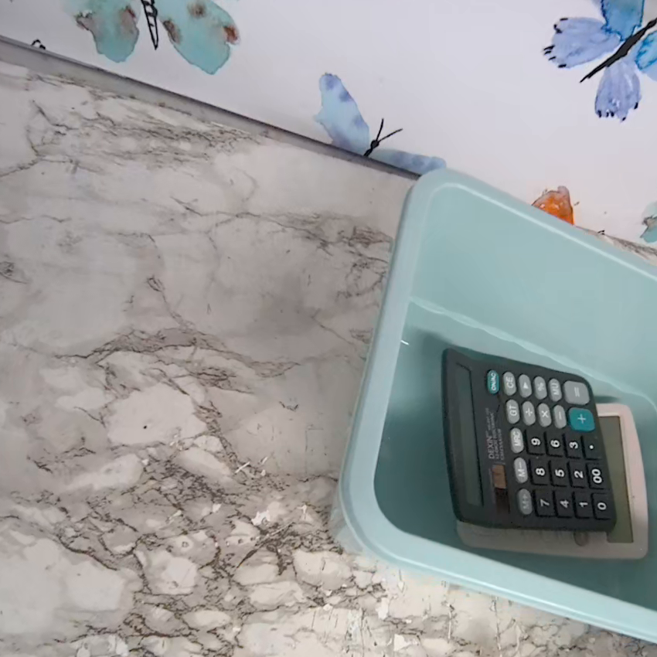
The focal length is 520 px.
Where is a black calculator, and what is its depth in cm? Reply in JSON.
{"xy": [523, 445], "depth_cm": 37.2}
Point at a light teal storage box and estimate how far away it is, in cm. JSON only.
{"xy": [503, 281], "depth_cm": 35.1}
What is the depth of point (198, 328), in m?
0.371
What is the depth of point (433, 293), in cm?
36.6
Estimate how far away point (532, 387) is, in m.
0.389
